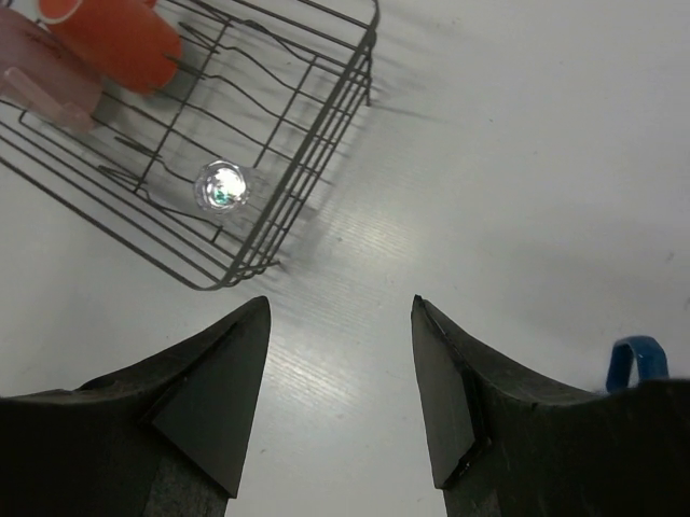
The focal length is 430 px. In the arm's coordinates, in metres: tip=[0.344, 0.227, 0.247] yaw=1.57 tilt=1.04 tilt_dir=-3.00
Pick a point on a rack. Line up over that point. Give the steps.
Rack: at (270, 88)
Where the gripper would land: (417, 316)
Error right in the picture ≈ -0.144 m
Error up in the picture ≈ 0.233 m
Picture right, in the arm's axes = (cos(yaw), sin(yaw)) = (cos(1.57), sin(1.57)) = (0.001, 1.000)
Picture up, in the arm's axes = (-sin(yaw), cos(yaw)) = (-1.000, 0.001)
Move = error right × picture right + error up × picture up = -0.144 × (0.001, 1.000) + 0.233 × (-1.000, 0.001) = (-0.233, -0.144) m
Target = tip + move = (0.344, 0.227) + (-0.233, -0.144) = (0.111, 0.083) m
Distance to move = √((-0.233)² + (-0.144)²) = 0.274 m
Lined up already (within 0.02 m)? 0.274 ≥ 0.02, so no
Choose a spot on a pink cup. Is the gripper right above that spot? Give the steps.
Pink cup: at (44, 78)
Where the gripper would land: (417, 316)
Error right in the picture ≈ -0.338 m
Error up in the picture ≈ 0.226 m
Picture right, in the arm's axes = (cos(yaw), sin(yaw)) = (cos(1.57), sin(1.57)) = (0.001, 1.000)
Picture up, in the arm's axes = (-sin(yaw), cos(yaw)) = (-1.000, 0.001)
Move = error right × picture right + error up × picture up = -0.338 × (0.001, 1.000) + 0.226 × (-1.000, 0.001) = (-0.226, -0.338) m
Target = tip + move = (0.344, 0.227) + (-0.226, -0.338) = (0.118, -0.111) m
Distance to move = √((-0.226)² + (-0.338)²) = 0.407 m
Lined up (within 0.02 m)? 0.407 ≥ 0.02, so no
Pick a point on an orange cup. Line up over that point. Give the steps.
Orange cup: at (119, 37)
Where the gripper would land: (417, 316)
Error right in the picture ≈ -0.247 m
Error up in the picture ≈ 0.247 m
Picture right, in the arm's axes = (cos(yaw), sin(yaw)) = (cos(1.57), sin(1.57)) = (0.001, 1.000)
Picture up, in the arm's axes = (-sin(yaw), cos(yaw)) = (-1.000, 0.001)
Move = error right × picture right + error up × picture up = -0.247 × (0.001, 1.000) + 0.247 × (-1.000, 0.001) = (-0.247, -0.247) m
Target = tip + move = (0.344, 0.227) + (-0.247, -0.247) = (0.097, -0.020) m
Distance to move = √((-0.247)² + (-0.247)²) = 0.349 m
Lined up already (within 0.02 m)? 0.349 ≥ 0.02, so no
